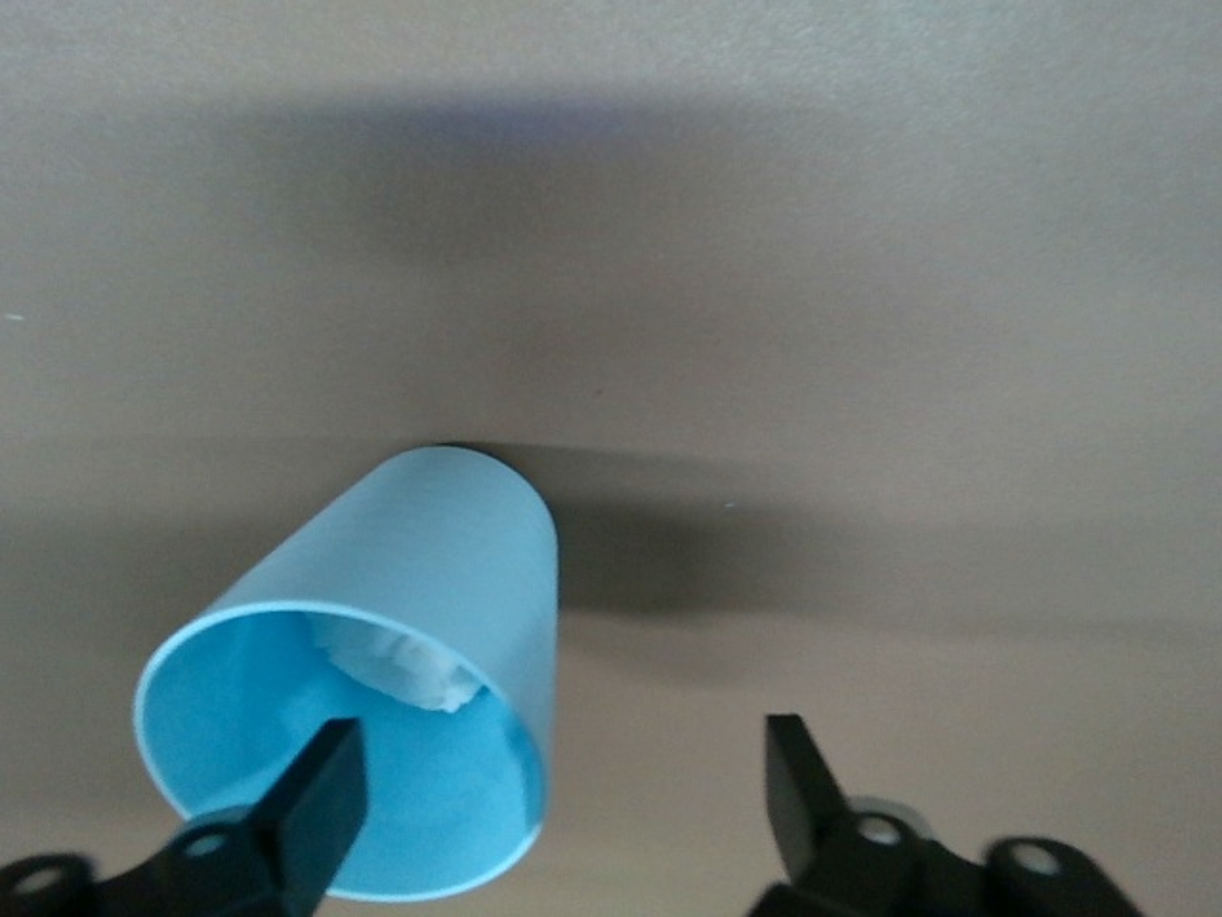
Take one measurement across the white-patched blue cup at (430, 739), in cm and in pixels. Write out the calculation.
Real span ≈ 7.4 cm
Edges: (273, 551), (524, 851)
Span in the image = √((524 − 273)² + (851 − 551)²) = 391 px
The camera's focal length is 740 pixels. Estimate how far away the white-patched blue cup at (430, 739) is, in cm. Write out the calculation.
Distance = focal length × real span / span in the image = 740 × 7.4 / 391 = 14.0 cm
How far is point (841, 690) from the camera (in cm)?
22.1
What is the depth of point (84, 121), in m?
0.163
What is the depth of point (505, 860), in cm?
13.9
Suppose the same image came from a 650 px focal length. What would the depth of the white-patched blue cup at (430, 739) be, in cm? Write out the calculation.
Distance = focal length × real span / span in the image = 650 × 7.4 / 391 = 12.3 cm
